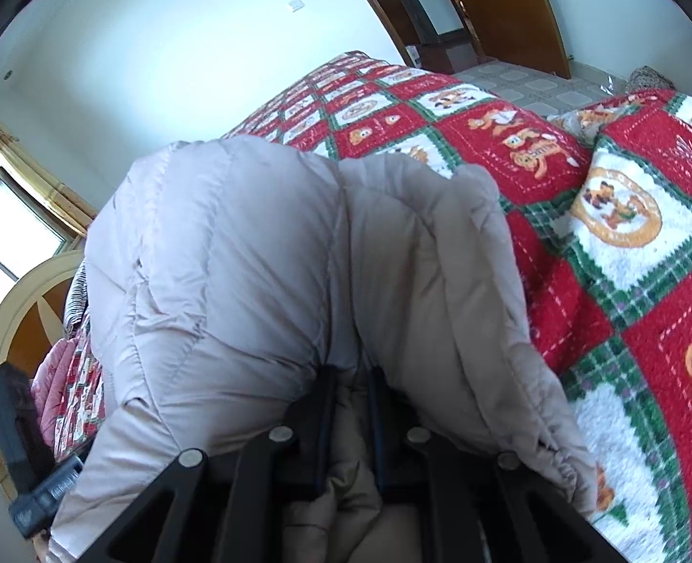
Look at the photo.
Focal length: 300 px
Please tell me whether the spot at (225,111) or the pale quilted coat located at (244,285) is farther from the camera.
the spot at (225,111)
How far is the spot at (327,137) from where the picture was taken in meters?
about 0.331 m
depth of the spot at (521,136)
Answer in meters.
about 0.165 m
Pick the farther one: the spot at (346,99) or the spot at (223,359).
the spot at (346,99)
At what distance from the camera does the spot at (459,293) appear in meters?
about 0.088 m
quick q: the spot at (203,418) under 0.21 m from the cam? Answer yes or no.
yes
